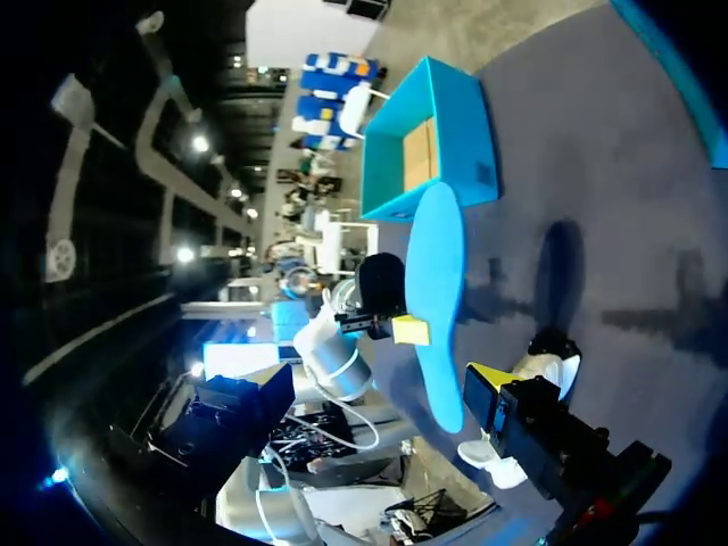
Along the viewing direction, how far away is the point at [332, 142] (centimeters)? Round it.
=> approximately 405 centimeters
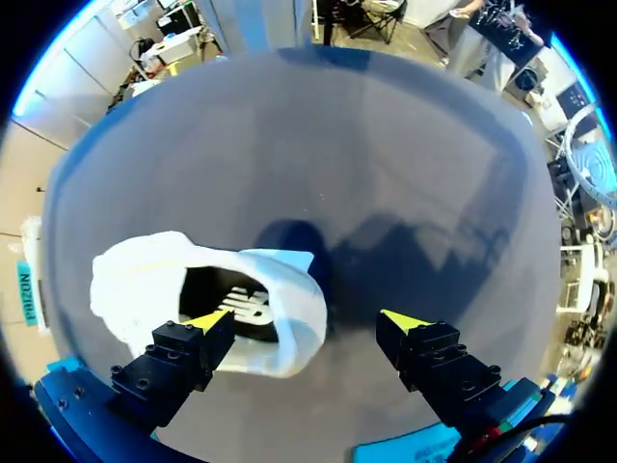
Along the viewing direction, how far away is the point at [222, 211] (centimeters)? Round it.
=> approximately 21 centimeters
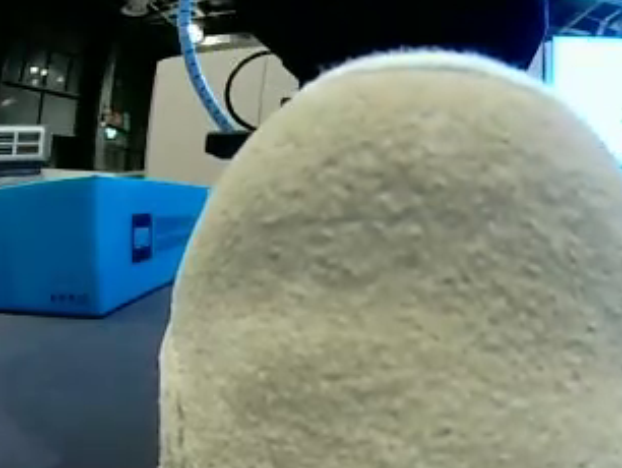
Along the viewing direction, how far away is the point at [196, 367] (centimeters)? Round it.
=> approximately 5 centimeters
